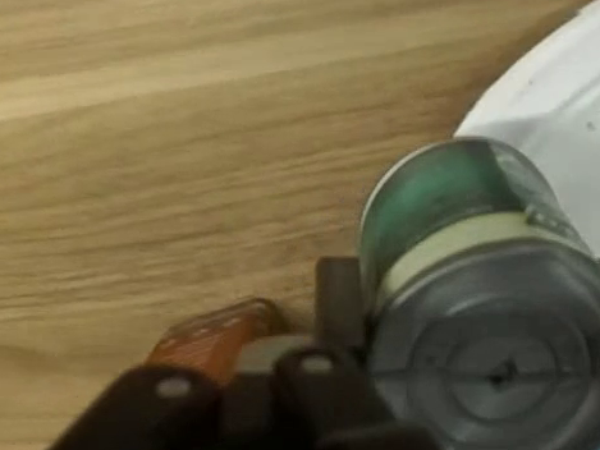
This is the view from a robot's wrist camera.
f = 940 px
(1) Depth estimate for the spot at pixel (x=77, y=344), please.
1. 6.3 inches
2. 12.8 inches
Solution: 2. 12.8 inches
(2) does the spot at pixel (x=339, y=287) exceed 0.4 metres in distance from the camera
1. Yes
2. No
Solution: 2. No
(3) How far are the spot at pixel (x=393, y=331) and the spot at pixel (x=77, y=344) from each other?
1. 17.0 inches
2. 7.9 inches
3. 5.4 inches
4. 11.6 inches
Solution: 2. 7.9 inches
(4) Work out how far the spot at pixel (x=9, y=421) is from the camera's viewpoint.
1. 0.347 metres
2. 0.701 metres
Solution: 1. 0.347 metres
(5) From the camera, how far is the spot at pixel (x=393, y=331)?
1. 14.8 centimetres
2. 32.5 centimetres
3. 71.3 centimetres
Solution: 1. 14.8 centimetres
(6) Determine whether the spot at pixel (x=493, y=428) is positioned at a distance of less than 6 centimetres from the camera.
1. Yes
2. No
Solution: 2. No
